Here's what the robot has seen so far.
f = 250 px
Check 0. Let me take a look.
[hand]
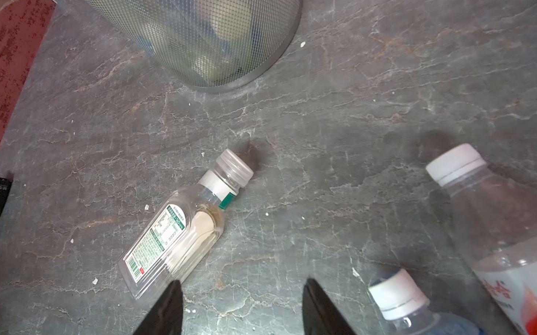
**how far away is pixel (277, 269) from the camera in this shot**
10.1 inches

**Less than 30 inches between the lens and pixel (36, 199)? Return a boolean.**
true

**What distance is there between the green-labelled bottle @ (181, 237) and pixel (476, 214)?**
8.9 inches

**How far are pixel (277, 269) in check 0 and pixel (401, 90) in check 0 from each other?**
8.3 inches

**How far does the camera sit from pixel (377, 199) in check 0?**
9.7 inches

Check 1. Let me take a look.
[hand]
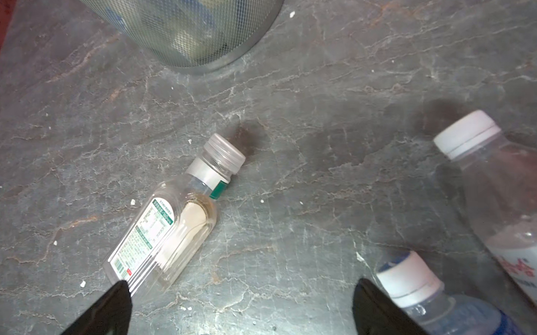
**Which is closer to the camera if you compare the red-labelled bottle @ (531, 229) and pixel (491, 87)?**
the red-labelled bottle @ (531, 229)

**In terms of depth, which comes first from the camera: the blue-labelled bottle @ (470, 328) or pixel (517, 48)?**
the blue-labelled bottle @ (470, 328)

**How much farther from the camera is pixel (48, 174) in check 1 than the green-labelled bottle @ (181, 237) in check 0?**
4.8 inches

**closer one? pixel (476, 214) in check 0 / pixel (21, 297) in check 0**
pixel (476, 214) in check 0

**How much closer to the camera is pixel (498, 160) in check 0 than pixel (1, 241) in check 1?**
4.8 inches

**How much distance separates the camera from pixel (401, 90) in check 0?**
10.4 inches

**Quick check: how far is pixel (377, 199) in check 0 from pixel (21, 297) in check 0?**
20.3 inches

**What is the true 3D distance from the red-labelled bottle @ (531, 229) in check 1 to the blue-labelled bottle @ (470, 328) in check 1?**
2.4 inches

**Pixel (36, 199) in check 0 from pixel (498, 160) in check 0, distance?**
24.5 inches

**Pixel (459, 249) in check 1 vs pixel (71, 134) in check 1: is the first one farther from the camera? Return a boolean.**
false

